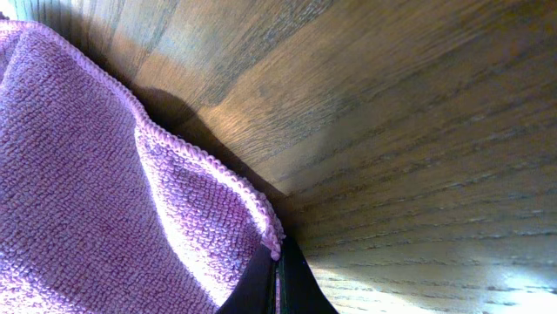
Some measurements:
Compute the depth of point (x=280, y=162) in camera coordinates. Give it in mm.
79 mm.
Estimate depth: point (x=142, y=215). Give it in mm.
115 mm.
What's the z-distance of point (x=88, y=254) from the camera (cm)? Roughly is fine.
11 cm.
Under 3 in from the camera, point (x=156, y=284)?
No.
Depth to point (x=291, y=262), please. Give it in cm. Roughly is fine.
7 cm.
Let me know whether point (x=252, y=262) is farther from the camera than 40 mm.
Yes.
